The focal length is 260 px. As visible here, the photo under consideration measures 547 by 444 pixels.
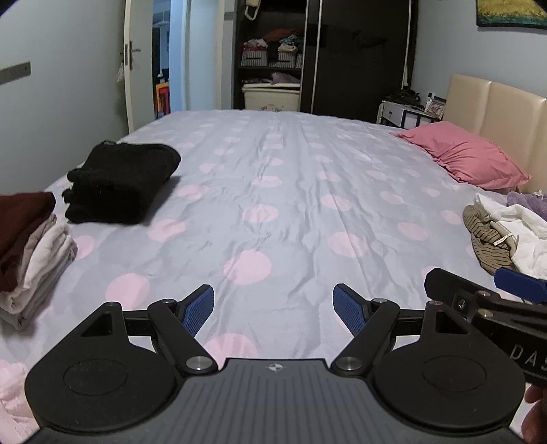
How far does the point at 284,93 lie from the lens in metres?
2.322

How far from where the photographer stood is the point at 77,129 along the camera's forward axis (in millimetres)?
1350

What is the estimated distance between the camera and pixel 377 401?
45mm

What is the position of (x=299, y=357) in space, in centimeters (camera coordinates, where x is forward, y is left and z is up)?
(26.9, -3.0, -14.9)

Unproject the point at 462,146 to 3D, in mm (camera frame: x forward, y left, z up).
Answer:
(886, -854, 375)

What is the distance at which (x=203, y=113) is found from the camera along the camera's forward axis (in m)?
1.391

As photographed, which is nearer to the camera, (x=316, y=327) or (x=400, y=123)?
(x=316, y=327)

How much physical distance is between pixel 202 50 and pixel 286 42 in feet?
4.564

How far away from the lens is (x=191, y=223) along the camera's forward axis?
18.25 inches

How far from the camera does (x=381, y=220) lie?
0.527 metres

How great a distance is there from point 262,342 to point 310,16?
8.713 ft

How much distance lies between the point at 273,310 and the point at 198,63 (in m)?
3.696

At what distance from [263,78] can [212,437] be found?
281.2cm

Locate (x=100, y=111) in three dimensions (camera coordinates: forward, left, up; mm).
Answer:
(1538, 1403, 946)

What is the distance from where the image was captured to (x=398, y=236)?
47.8cm

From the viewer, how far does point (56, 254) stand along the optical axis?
308 millimetres

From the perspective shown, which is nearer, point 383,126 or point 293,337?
point 293,337

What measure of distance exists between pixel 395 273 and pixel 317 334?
0.189m

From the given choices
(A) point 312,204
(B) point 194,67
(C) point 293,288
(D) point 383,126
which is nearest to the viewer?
(C) point 293,288

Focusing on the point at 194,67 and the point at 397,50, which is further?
the point at 194,67

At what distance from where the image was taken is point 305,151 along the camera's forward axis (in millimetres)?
856

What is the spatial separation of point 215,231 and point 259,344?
9.16 inches

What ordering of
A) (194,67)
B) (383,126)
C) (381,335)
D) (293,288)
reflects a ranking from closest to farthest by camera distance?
(381,335), (293,288), (383,126), (194,67)
